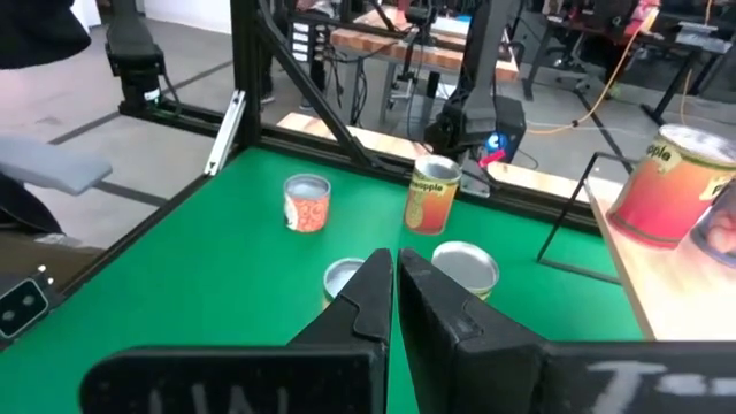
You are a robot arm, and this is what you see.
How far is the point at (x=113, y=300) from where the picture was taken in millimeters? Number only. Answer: 401
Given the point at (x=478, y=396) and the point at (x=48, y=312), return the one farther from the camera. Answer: point at (x=48, y=312)
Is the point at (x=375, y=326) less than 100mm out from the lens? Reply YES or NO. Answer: YES
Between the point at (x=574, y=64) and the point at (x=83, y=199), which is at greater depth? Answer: point at (x=574, y=64)
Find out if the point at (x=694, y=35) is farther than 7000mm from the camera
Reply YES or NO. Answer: NO
